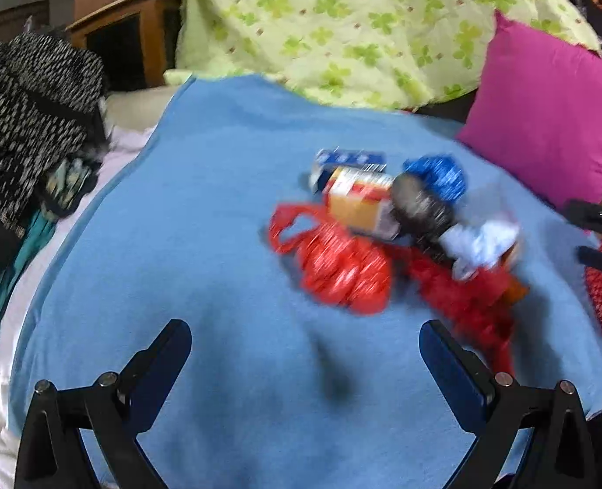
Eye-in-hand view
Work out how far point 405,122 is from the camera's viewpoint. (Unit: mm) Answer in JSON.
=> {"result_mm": 585}
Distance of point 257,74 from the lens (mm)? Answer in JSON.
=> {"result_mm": 575}
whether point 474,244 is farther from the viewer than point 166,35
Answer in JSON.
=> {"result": false}
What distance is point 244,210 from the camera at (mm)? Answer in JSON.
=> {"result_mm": 315}
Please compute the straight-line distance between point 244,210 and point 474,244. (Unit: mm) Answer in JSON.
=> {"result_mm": 248}
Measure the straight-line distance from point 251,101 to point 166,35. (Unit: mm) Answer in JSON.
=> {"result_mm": 573}
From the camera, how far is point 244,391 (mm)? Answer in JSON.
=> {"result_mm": 169}
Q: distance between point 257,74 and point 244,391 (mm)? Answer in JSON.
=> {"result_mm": 673}
